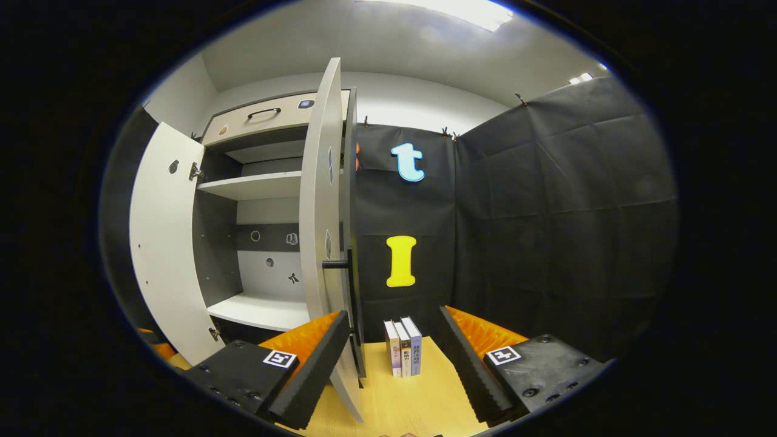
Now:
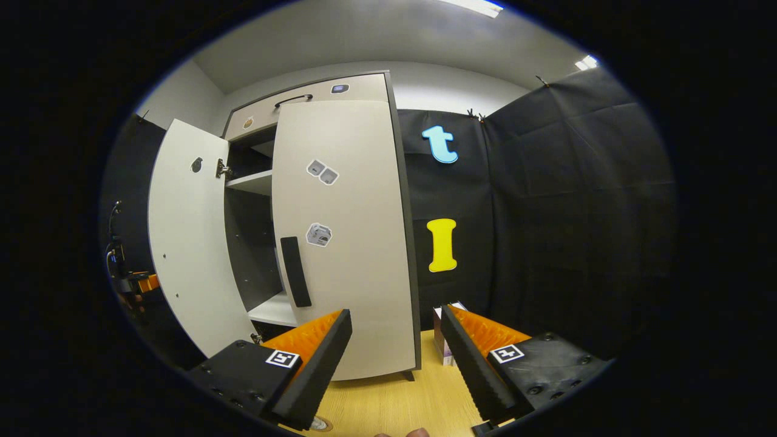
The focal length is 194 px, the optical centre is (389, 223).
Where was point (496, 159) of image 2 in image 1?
[464, 179]
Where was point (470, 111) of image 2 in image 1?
[444, 130]
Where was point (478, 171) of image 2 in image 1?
[444, 190]
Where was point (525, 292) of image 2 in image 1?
[484, 310]
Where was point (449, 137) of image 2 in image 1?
[418, 155]
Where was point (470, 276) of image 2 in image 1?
[428, 293]
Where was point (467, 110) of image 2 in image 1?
[441, 128]
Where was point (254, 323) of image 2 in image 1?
[213, 318]
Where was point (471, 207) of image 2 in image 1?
[433, 225]
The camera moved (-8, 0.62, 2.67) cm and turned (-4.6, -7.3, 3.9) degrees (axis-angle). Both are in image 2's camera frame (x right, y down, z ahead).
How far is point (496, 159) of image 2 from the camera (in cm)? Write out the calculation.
Same point in image 1: (464, 179)
Lens distortion: too large to triangulate
Estimated depth: about 106.1 cm
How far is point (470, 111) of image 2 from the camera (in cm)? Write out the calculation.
Same point in image 1: (444, 130)
Lens distortion: too large to triangulate
Estimated depth: about 115.2 cm
